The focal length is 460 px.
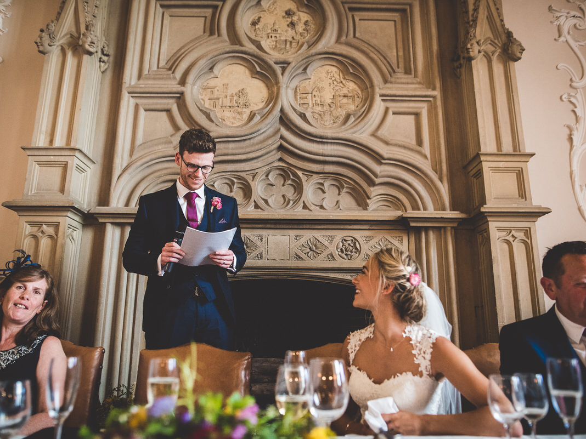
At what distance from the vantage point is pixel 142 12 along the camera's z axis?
389 cm

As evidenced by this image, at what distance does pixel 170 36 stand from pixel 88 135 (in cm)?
113

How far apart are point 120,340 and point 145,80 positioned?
2.06m

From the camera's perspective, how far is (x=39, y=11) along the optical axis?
12.9ft

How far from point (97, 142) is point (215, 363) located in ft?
7.83

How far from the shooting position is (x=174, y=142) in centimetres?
362

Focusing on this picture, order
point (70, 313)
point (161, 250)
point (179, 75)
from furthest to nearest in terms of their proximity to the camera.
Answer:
point (179, 75) > point (70, 313) > point (161, 250)

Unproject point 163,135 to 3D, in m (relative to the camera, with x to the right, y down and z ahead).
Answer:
(-1.05, -0.68, 3.68)

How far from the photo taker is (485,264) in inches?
128

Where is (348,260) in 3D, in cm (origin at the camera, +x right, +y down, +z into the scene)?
(41, 31, 342)

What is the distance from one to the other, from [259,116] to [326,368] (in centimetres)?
291

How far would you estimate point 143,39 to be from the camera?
3855 millimetres

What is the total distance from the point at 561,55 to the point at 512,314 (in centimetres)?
232

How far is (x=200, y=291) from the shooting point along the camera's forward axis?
7.92 feet

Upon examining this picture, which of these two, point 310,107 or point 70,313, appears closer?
point 70,313

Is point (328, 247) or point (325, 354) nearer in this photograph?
point (325, 354)

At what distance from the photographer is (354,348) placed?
206cm

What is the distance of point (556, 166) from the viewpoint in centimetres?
364

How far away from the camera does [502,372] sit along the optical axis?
1821 mm

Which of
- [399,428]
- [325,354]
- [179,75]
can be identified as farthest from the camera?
[179,75]

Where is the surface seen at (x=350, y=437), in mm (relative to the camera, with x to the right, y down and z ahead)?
(155, 589, 1233)

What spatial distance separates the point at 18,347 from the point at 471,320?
9.24ft
